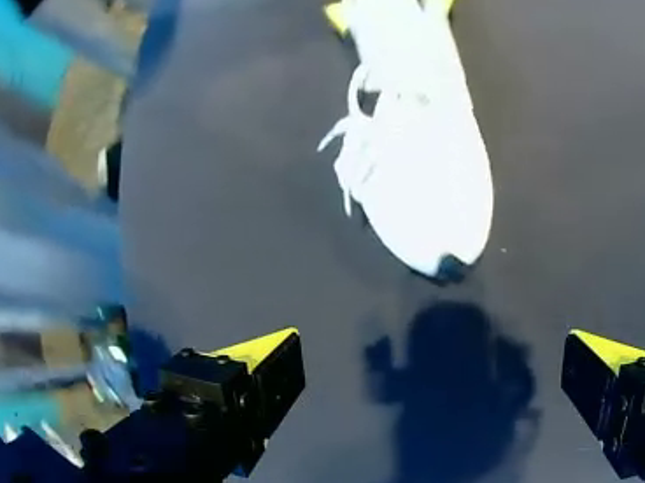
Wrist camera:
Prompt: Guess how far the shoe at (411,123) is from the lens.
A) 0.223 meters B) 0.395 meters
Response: A) 0.223 meters

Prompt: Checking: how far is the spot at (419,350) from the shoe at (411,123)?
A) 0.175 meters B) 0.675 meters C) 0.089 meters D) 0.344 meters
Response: A) 0.175 meters

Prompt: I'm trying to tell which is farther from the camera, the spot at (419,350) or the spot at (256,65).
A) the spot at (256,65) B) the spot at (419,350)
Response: A) the spot at (256,65)

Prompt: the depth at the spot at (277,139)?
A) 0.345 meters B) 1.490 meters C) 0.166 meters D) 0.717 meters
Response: A) 0.345 meters

